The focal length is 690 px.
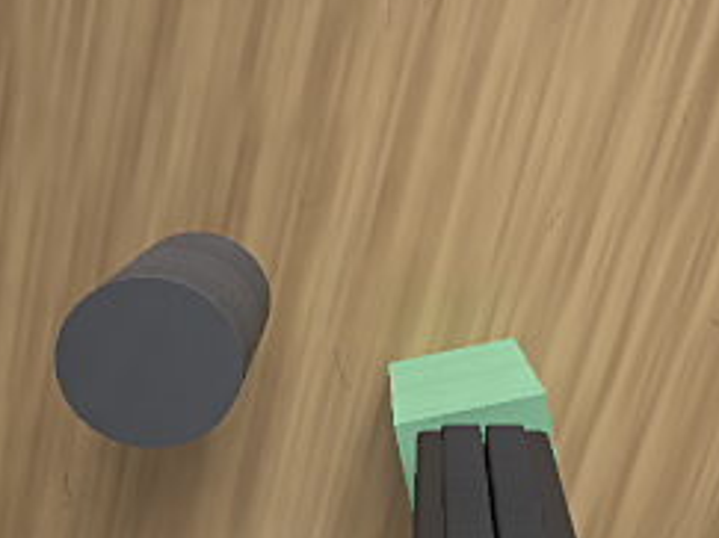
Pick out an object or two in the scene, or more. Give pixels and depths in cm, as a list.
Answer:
- cylinder [164,341]: 13.5 cm

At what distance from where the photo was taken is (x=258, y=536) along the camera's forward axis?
19.3 centimetres

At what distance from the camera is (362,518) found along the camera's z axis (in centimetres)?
19.2

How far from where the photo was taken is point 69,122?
165 millimetres

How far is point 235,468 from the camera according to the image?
188 millimetres

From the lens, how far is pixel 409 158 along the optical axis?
0.17m

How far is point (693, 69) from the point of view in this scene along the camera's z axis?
15.9cm

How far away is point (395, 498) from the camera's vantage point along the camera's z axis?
19.0 centimetres

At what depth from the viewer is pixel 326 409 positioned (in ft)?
0.60
